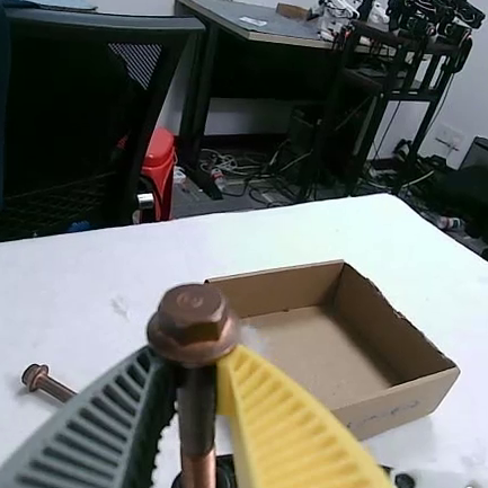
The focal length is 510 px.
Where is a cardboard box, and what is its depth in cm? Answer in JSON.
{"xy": [327, 327], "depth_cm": 47.3}
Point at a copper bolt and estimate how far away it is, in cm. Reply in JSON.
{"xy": [36, 378], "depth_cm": 34.9}
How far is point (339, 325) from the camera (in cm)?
47.9
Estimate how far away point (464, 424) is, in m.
0.410
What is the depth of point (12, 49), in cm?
49.4
